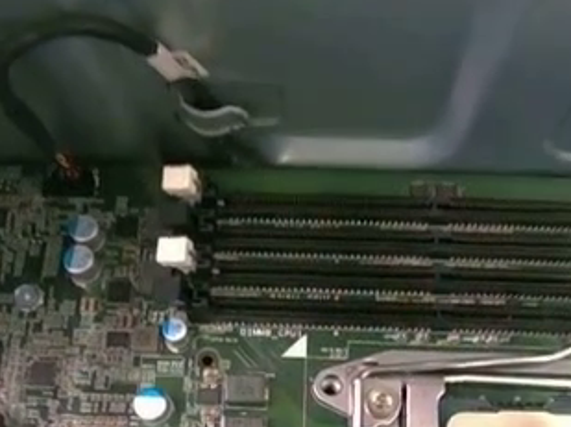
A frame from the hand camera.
Along the camera's viewing axis, the surface at (89, 180) is 8.3 inches out.
Ranking the surface at (226, 50) and the surface at (198, 163) by depth, the farther comes out as the surface at (198, 163).
The z-distance from the camera to the surface at (150, 365) is 7.4 inches.
The depth of the surface at (499, 172) is 8.4 inches.
The camera sees the surface at (130, 339) at a depth of 7.5 inches.
The distance between the lens and the surface at (113, 291) is 7.7 inches.
